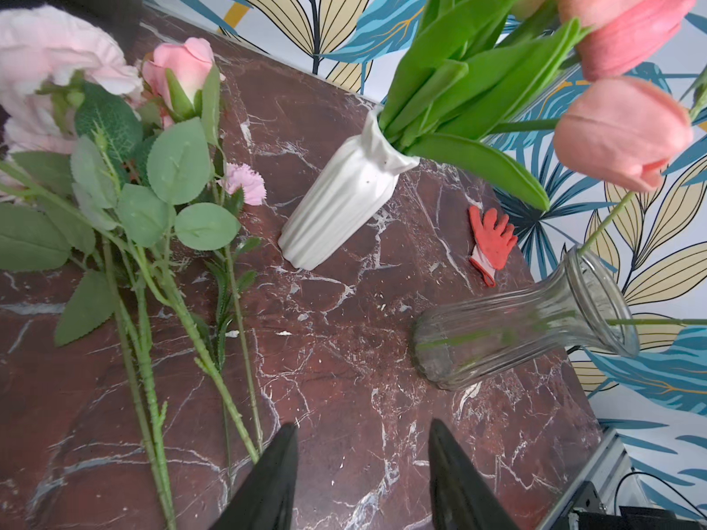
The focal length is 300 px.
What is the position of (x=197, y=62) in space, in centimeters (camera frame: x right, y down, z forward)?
(-13.1, -15.9, 25.2)

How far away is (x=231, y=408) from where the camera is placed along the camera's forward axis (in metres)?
0.236

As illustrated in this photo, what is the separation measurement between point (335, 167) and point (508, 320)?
22.2 centimetres

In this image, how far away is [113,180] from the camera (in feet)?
0.637

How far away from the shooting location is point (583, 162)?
0.124 m

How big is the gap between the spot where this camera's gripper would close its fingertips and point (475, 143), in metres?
0.155

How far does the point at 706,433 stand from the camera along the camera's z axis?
0.528 m

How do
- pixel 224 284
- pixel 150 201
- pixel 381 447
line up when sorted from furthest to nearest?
pixel 381 447 > pixel 224 284 > pixel 150 201

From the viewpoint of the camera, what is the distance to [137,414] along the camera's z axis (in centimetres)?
22.4

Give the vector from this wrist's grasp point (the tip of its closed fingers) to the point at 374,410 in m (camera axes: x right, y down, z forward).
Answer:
(0.022, 0.103, 0.237)

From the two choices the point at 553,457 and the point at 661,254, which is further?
the point at 661,254

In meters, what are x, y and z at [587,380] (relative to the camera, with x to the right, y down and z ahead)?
(0.544, 0.250, 0.671)

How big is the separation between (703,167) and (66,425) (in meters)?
0.937

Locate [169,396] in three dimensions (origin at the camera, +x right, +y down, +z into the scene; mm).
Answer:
(-145, 97, 239)

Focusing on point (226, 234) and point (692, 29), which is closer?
point (226, 234)

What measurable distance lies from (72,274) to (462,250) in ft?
1.798

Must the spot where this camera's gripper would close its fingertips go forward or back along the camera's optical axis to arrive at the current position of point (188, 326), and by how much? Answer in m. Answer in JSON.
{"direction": "forward", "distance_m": 0.114}

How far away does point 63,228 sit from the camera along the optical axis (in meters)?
0.225

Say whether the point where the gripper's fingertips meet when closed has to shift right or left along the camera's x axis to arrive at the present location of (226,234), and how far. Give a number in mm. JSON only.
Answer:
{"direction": "left", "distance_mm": 94}

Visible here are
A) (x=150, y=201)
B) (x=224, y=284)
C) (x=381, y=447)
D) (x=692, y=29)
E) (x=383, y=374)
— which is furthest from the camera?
(x=692, y=29)

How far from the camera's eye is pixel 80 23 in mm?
186

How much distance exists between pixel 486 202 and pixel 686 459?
0.611m

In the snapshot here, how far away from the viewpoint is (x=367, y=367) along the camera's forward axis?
0.350m

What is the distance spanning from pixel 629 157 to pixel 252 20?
1.758ft

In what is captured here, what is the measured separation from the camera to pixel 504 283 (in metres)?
0.614

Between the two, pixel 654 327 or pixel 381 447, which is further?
pixel 654 327

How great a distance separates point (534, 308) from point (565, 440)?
40.3 cm
